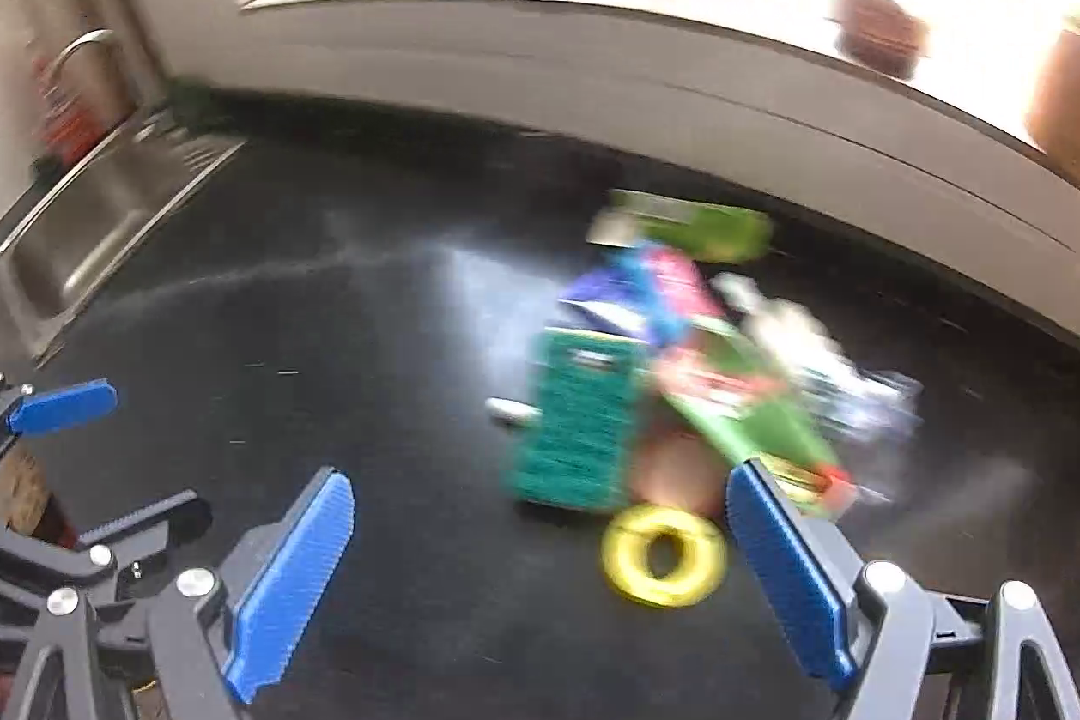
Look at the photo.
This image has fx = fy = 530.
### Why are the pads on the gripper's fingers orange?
The pads on the gripper's fingers are blue, not orange.

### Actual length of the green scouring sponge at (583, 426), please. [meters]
Approximately 0.098 meters

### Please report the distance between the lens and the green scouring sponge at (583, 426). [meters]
Approximately 0.279 meters

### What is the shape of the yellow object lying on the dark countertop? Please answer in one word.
Ring

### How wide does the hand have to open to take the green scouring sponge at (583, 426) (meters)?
Approximately 0.060 meters

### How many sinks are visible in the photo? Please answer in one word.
One

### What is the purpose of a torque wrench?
A torque wrench is used to tighten a fastener to a specified torque.

